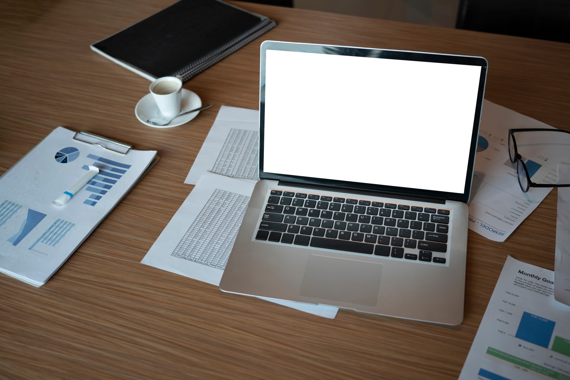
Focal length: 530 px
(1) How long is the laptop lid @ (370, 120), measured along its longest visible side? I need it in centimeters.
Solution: 30.0 centimeters
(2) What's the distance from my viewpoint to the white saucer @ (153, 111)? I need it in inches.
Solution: 35.8 inches
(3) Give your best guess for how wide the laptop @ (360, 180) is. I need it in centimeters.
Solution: 28.3 centimeters
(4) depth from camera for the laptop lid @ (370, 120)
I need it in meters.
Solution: 0.725 meters
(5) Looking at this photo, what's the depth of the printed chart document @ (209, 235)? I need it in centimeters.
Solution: 72.7 centimeters
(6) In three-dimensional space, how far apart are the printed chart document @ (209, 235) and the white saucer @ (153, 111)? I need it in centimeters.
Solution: 29.5 centimeters
